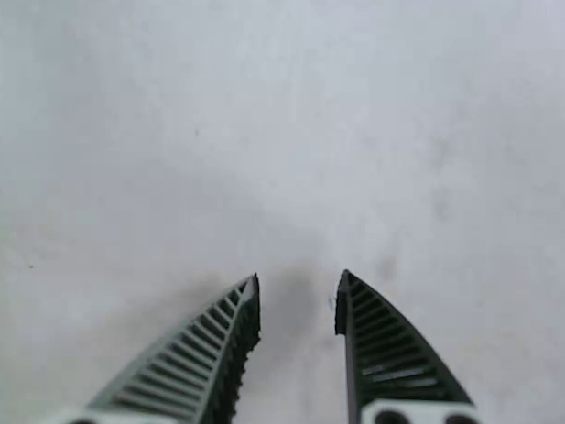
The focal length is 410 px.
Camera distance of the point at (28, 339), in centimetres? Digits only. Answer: 16.9
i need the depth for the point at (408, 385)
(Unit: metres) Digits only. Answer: 0.084
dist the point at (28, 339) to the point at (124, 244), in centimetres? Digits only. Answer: 5.5
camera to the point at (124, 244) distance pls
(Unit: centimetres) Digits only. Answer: 16.8
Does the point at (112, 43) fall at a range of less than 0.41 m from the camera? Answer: Yep
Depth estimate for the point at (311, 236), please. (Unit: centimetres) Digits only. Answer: 17.0
